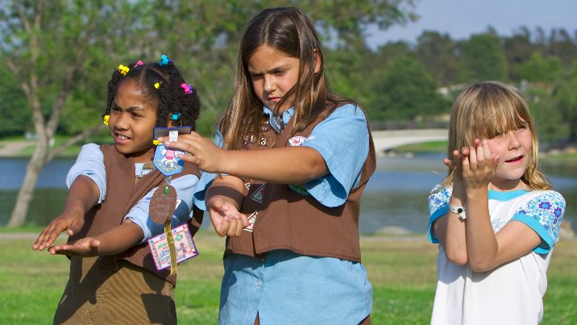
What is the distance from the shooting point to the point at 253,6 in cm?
2056

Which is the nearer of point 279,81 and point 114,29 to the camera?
point 279,81

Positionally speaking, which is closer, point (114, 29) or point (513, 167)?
point (513, 167)

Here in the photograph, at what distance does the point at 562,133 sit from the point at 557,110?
5.85 feet

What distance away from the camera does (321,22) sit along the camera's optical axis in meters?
20.6

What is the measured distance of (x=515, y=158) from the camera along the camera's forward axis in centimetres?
285

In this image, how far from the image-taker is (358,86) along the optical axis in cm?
3809

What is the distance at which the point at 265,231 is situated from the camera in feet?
8.80

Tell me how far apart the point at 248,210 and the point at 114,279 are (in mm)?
722

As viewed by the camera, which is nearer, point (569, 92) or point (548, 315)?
point (548, 315)

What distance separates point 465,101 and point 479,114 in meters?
0.09

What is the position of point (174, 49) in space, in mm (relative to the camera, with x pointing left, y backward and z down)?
(2633, -18953, -2605)

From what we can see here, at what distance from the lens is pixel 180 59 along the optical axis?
1903 cm

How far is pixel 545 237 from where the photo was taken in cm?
281

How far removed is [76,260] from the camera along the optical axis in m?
3.20

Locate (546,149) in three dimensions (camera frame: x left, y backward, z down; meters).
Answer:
(-19.61, -62.31, -0.98)

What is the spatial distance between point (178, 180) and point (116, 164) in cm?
27

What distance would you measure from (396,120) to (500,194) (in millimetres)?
73912

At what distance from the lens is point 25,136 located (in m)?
31.0

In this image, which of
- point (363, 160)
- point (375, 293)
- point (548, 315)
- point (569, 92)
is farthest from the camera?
point (569, 92)

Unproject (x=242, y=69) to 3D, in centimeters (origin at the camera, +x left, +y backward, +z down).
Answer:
(16, -292, -33)

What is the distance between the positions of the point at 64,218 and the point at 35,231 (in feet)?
45.3

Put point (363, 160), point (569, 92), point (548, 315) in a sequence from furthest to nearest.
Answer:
1. point (569, 92)
2. point (548, 315)
3. point (363, 160)
